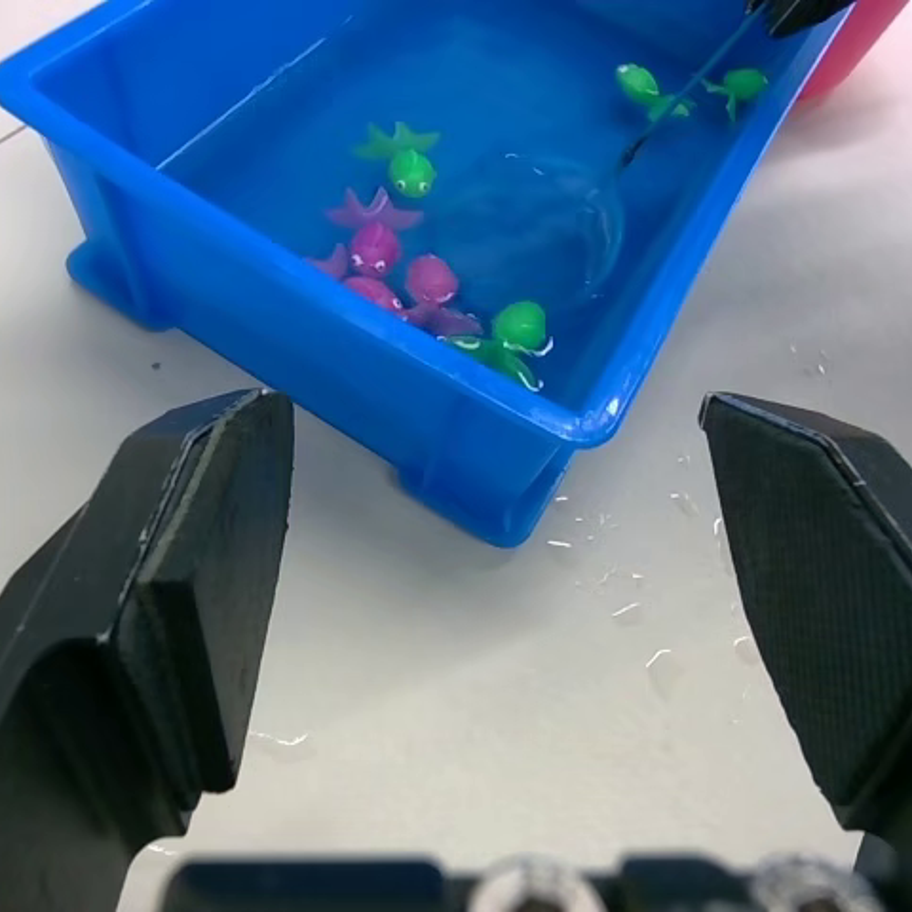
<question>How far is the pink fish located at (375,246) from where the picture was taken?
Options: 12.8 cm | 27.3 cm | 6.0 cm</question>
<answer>27.3 cm</answer>
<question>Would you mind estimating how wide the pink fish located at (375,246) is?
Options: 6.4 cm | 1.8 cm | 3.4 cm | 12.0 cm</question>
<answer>1.8 cm</answer>
